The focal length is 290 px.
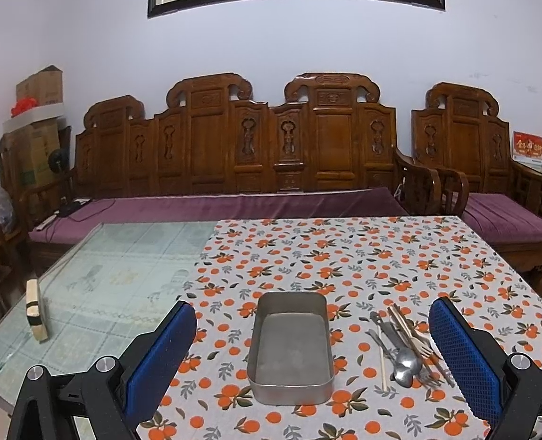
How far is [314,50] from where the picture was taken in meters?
1.400

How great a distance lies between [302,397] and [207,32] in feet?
5.805

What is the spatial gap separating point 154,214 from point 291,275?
973 millimetres

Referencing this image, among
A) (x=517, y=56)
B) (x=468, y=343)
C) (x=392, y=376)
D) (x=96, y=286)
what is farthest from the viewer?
(x=517, y=56)

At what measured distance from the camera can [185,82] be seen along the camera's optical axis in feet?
5.016

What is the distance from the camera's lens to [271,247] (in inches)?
31.18

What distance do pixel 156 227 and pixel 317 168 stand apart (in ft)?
3.003

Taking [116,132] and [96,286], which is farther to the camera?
[116,132]

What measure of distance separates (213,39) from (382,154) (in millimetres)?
1189

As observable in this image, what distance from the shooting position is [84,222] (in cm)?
135.1

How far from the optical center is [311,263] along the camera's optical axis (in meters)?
0.704

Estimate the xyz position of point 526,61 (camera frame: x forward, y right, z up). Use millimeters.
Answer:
(1139, 1644, 1090)

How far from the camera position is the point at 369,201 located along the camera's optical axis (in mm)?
1356

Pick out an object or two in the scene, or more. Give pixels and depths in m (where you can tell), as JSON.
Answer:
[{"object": "orange-print tablecloth", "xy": [337, 248], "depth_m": 0.765}, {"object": "carved wooden sofa", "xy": [238, 164], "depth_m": 1.588}, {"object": "small wooden block", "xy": [36, 317]}, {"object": "empty rectangular metal tray", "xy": [289, 350], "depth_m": 0.458}]

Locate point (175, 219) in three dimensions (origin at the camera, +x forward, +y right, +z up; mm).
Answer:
(1312, -449, 4)

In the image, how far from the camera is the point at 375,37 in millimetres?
1320

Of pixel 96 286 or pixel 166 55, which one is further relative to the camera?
pixel 166 55

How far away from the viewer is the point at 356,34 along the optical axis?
1.329m
